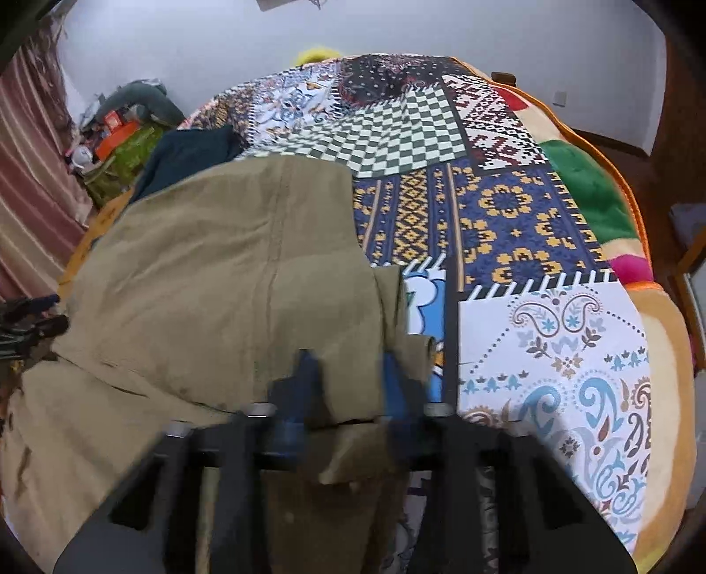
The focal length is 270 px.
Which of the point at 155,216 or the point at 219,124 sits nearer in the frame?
the point at 155,216

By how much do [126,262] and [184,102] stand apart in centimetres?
165.9

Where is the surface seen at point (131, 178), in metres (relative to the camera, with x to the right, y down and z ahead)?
(-1.170, -0.627, 1.053)

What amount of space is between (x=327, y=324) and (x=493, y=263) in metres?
0.10

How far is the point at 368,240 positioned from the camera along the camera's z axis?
0.697ft

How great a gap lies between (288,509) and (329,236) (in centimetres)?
17.4

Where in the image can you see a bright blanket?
(587, 186)

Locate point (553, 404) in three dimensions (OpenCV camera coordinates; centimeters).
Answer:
(8.6, 4.6, 8.2)

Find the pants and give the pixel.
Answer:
[221, 274]

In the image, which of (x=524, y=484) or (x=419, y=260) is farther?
(x=419, y=260)

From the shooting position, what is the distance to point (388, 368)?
4.11 inches

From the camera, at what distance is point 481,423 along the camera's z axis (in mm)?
98

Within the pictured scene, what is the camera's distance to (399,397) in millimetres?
86

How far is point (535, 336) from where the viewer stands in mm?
102

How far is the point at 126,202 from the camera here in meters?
0.59

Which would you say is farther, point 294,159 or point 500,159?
point 294,159

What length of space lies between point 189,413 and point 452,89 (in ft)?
1.46

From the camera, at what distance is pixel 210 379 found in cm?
11.6

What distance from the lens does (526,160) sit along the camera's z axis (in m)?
0.18
